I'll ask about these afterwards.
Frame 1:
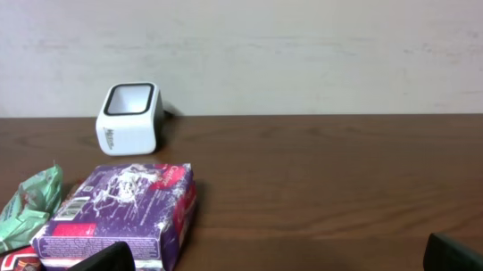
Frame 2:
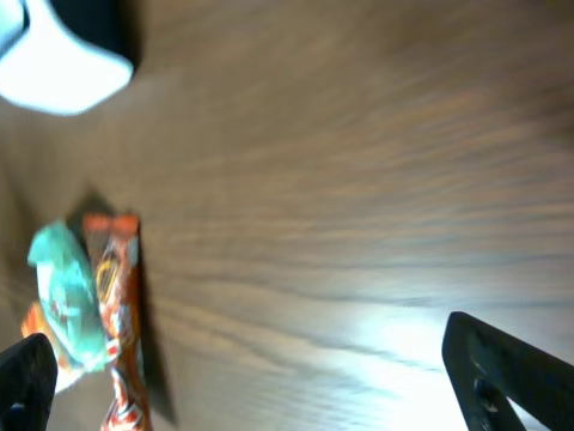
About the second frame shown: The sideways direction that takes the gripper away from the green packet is right.
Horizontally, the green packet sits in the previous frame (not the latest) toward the left.
